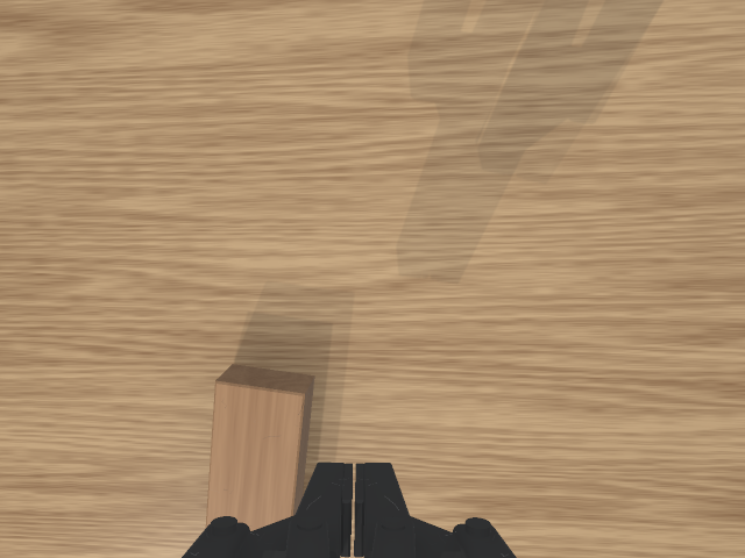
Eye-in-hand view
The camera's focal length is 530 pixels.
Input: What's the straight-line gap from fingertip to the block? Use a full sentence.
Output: The Euclidean distance from the gripper fingertips to the block is 4.3 centimeters.
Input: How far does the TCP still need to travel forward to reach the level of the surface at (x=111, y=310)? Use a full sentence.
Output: The gripper's remaining advance to be level with the surface at (x=111, y=310) is 4.7 centimeters.
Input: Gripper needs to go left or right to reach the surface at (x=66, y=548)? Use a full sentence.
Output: Horizontally, the surface at (x=66, y=548) is offset from the gripper to the left.
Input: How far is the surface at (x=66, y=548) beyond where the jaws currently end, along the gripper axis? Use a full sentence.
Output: The forward distance from the fingertips along the tool axis to the surface at (x=66, y=548) is 6.5 centimeters.
